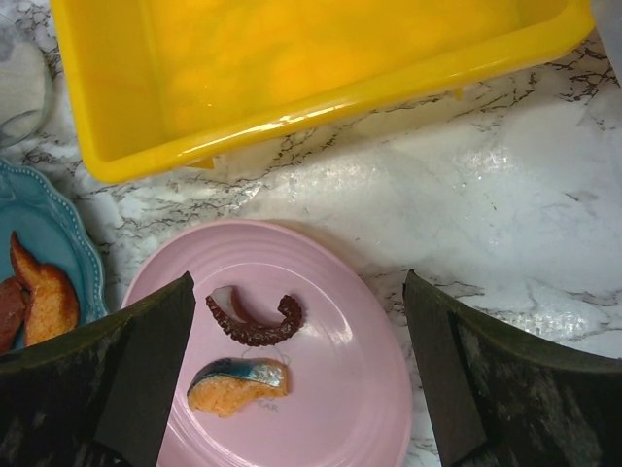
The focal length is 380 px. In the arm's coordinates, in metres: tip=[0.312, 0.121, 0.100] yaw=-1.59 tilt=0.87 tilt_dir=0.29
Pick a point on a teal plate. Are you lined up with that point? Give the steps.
Teal plate: at (44, 218)
Where the gripper would land if it went straight down: (341, 265)
Error right in the image ≈ -0.246 m
Error up in the image ≈ 0.028 m
Image right, in the arm's axes = (cos(yaw), sin(yaw)) = (cos(-1.59), sin(-1.59)) = (-0.019, -1.000)
Image up, in the arm's axes = (-sin(yaw), cos(yaw)) = (1.000, -0.019)
Move = error right × image right + error up × image up = -0.246 × (-0.019, -1.000) + 0.028 × (1.000, -0.019) = (0.033, 0.245) m
New position = tip + move = (0.312, 0.121) + (0.033, 0.245) = (0.345, 0.366) m
Distance to move = √(0.033² + 0.245²) = 0.247 m
Lined up (within 0.02 m)? 0.247 ≥ 0.02, so no
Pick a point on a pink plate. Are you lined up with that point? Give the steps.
Pink plate: at (344, 415)
Where the gripper would land if it went straight down: (341, 265)
Error right in the image ≈ -0.006 m
Error up in the image ≈ -0.098 m
Image right, in the arm's axes = (cos(yaw), sin(yaw)) = (cos(-1.59), sin(-1.59)) = (-0.019, -1.000)
Image up, in the arm's axes = (-sin(yaw), cos(yaw)) = (1.000, -0.019)
Move = error right × image right + error up × image up = -0.006 × (-0.019, -1.000) + (-0.098) × (1.000, -0.019) = (-0.098, 0.008) m
New position = tip + move = (0.312, 0.121) + (-0.098, 0.008) = (0.214, 0.129) m
Distance to move = √((-0.098)² + 0.008²) = 0.098 m
Lined up (within 0.02 m)? 0.098 ≥ 0.02, so no
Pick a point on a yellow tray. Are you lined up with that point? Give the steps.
Yellow tray: at (182, 82)
Where the gripper would land if it went straight down: (341, 265)
Error right in the image ≈ -0.113 m
Error up in the image ≈ 0.118 m
Image right, in the arm's axes = (cos(yaw), sin(yaw)) = (cos(-1.59), sin(-1.59)) = (-0.019, -1.000)
Image up, in the arm's axes = (-sin(yaw), cos(yaw)) = (1.000, -0.019)
Move = error right × image right + error up × image up = -0.113 × (-0.019, -1.000) + 0.118 × (1.000, -0.019) = (0.120, 0.111) m
New position = tip + move = (0.312, 0.121) + (0.120, 0.111) = (0.432, 0.232) m
Distance to move = √(0.120² + 0.111²) = 0.163 m
Lined up (within 0.02 m)? 0.163 ≥ 0.02, so no
